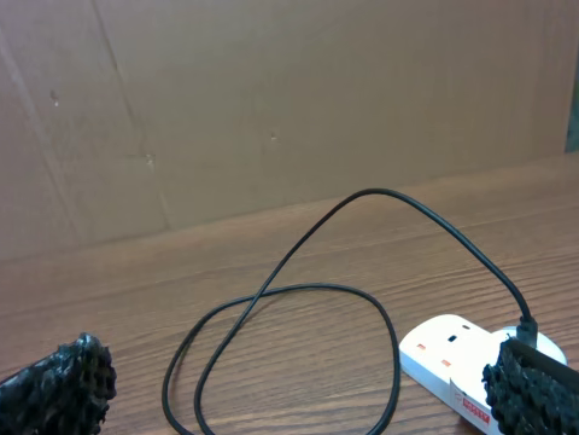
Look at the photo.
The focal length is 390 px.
Question: Lateral offset, tool tip to the strip? Round it.
Answer: right by 0.11 m

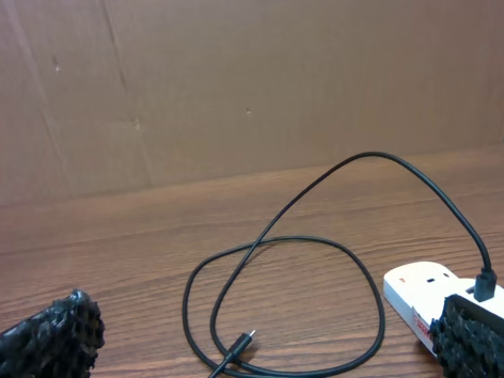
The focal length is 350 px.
Question: Lateral offset, tool tip to the socket near (426, 287)? Round it.
Answer: right by 0.14 m

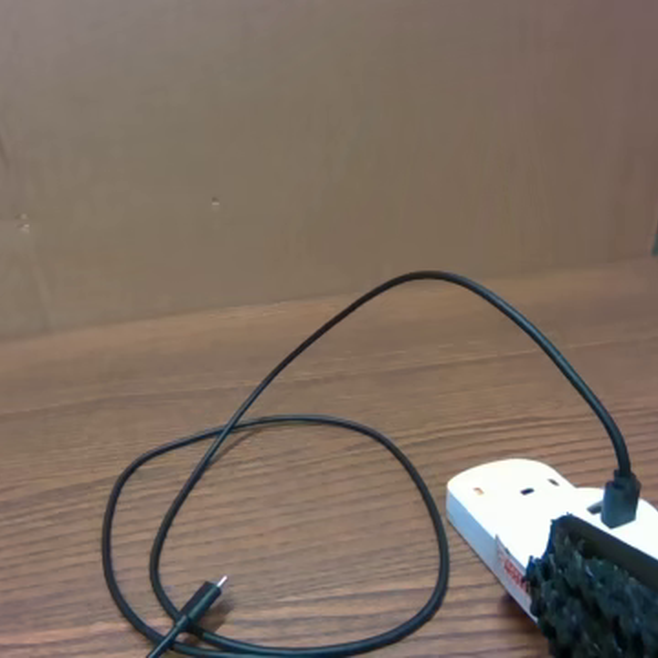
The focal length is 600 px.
Question: Lateral offset, tool tip to the black plug near (620, 494)? Round it.
Answer: right by 0.14 m

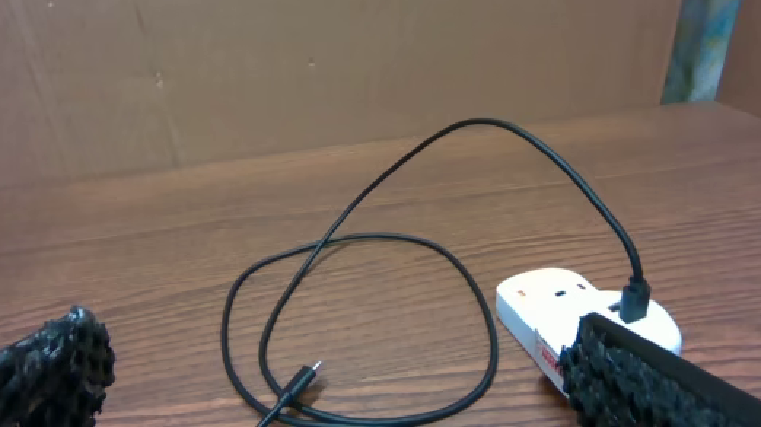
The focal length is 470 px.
Question: Lateral offset, tool tip to the socket near (569, 311)? Round it.
Answer: right by 0.14 m

